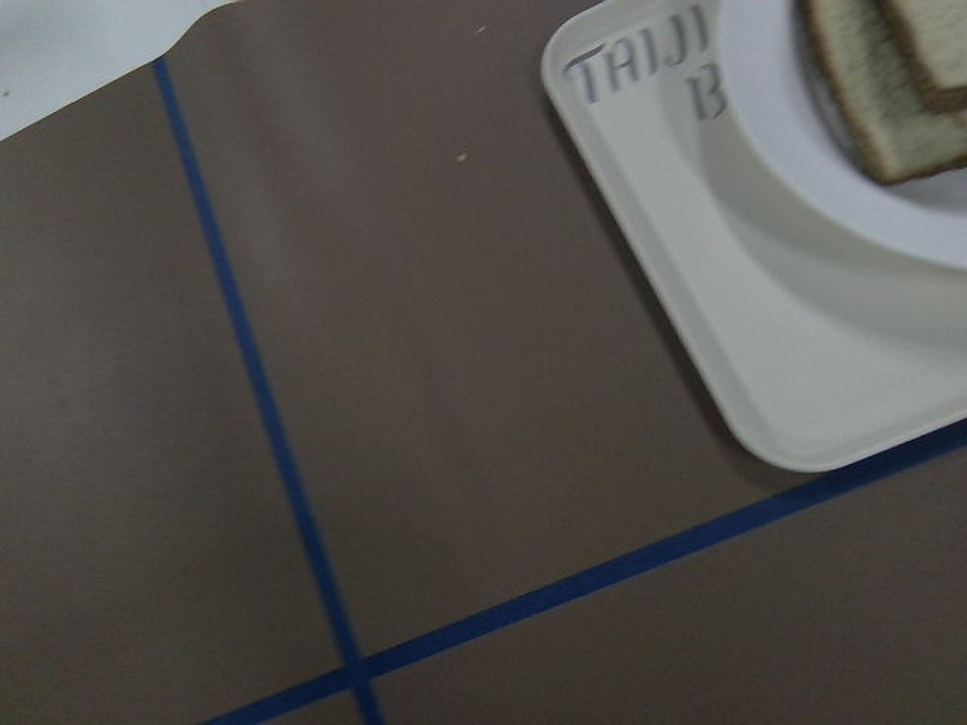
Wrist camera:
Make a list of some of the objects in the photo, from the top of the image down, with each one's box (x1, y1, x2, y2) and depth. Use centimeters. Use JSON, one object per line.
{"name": "bread slice", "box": [799, 0, 967, 184], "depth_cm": 32.9}
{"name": "white round plate", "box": [718, 0, 967, 269], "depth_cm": 35.3}
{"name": "bread slice", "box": [882, 0, 967, 112], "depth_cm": 32.2}
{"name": "white rectangular tray", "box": [542, 0, 967, 471], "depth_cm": 32.2}

